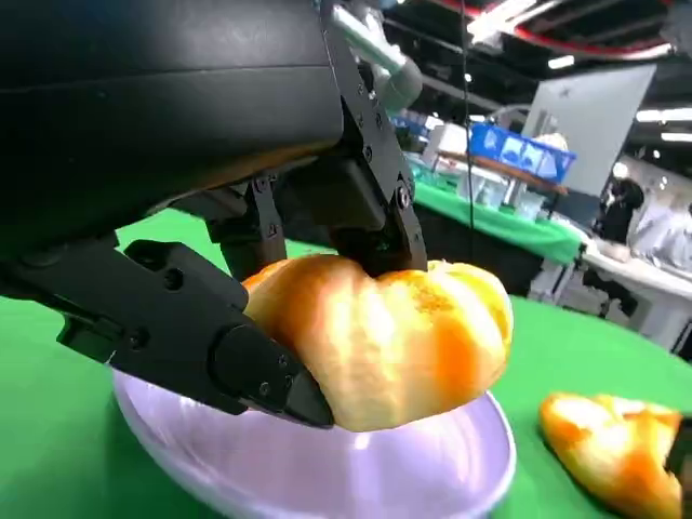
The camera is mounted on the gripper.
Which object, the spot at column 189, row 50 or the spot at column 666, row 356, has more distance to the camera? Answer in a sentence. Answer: As for the spot at column 189, row 50 and the spot at column 666, row 356, the farther away is the spot at column 666, row 356.
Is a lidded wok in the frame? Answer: No.
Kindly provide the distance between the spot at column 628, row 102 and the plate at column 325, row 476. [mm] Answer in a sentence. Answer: The distance separating the spot at column 628, row 102 and the plate at column 325, row 476 is roughly 1359 mm.
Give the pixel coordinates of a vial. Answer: I don't see any vial in this image.
